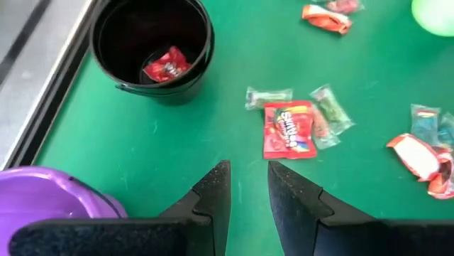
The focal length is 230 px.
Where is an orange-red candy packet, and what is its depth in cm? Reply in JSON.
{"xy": [333, 21], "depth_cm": 39.8}
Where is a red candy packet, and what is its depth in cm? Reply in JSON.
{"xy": [289, 119], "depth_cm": 35.1}
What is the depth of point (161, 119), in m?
0.369
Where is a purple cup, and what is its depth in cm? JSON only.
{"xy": [43, 195], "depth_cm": 27.3}
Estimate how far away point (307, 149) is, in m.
0.343
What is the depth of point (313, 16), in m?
0.402
